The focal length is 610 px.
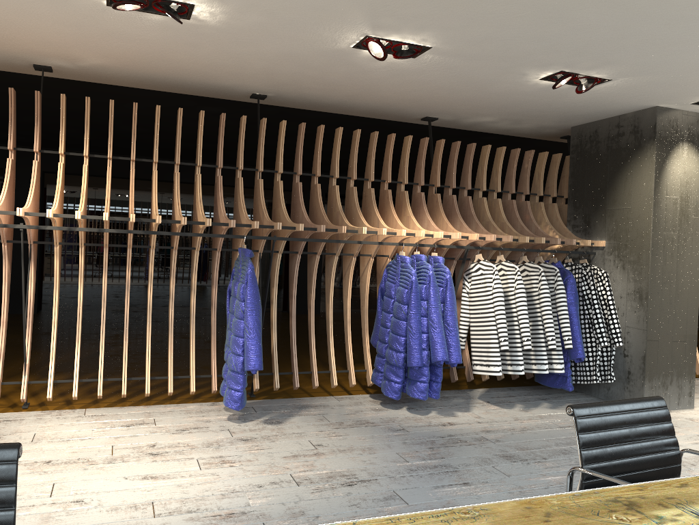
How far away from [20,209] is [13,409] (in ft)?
5.61

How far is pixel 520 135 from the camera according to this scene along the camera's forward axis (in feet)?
23.3

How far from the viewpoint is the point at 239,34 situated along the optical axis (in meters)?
4.07

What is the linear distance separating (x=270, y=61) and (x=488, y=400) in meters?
3.59

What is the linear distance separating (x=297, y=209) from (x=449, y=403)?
2.25m

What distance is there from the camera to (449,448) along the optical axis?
4255mm

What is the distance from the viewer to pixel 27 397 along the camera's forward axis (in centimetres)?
516

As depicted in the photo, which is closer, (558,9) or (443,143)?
(558,9)

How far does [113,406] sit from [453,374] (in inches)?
125

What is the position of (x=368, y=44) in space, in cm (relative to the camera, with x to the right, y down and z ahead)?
(13, -143, 417)

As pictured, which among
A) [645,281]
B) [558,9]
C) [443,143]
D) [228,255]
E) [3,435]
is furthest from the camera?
[228,255]

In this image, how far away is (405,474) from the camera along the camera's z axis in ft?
12.2

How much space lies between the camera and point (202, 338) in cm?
870

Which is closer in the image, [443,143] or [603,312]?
[603,312]

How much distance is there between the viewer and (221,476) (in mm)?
3567

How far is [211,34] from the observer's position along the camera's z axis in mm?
4098

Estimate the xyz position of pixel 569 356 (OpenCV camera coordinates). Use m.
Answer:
(2.03, 0.96, 5.58)

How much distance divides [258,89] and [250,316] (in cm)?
220

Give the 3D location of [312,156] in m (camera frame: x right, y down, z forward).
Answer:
(-0.63, -1.62, 10.24)

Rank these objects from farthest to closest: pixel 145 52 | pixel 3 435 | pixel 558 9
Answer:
1. pixel 145 52
2. pixel 3 435
3. pixel 558 9

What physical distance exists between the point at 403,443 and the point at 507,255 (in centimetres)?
267

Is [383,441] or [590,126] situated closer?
[383,441]

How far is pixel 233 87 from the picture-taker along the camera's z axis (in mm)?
5477
